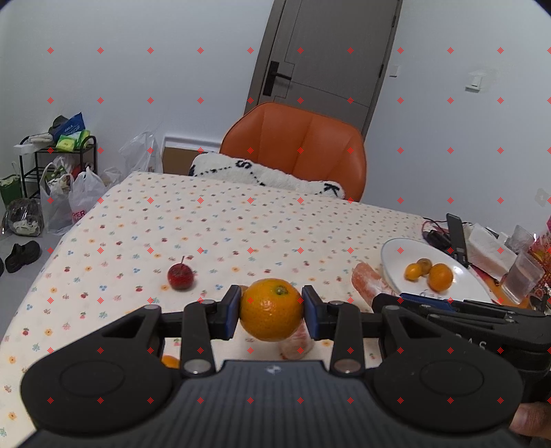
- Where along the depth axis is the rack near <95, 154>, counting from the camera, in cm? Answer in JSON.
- {"result_cm": 140.8}
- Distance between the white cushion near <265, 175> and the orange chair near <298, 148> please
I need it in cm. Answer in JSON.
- {"result_cm": 17.8}
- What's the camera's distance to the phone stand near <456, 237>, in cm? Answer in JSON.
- {"result_cm": 44.2}
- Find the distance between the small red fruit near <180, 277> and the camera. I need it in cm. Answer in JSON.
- {"result_cm": 22.6}
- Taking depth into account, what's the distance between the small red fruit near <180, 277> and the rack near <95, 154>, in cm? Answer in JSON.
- {"result_cm": 174.6}
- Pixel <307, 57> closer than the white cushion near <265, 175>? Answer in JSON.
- {"result": false}
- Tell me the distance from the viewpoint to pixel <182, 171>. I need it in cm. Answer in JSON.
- {"result_cm": 154.9}
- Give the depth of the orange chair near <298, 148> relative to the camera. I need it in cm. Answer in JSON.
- {"result_cm": 83.5}
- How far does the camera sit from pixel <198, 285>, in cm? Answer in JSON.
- {"result_cm": 24.4}
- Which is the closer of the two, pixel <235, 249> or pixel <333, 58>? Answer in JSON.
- {"result": "pixel <235, 249>"}
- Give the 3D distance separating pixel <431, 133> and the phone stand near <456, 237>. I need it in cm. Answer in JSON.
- {"result_cm": 96.0}
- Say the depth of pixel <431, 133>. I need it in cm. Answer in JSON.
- {"result_cm": 110.5}
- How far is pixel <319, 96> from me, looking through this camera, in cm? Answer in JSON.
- {"result_cm": 152.6}
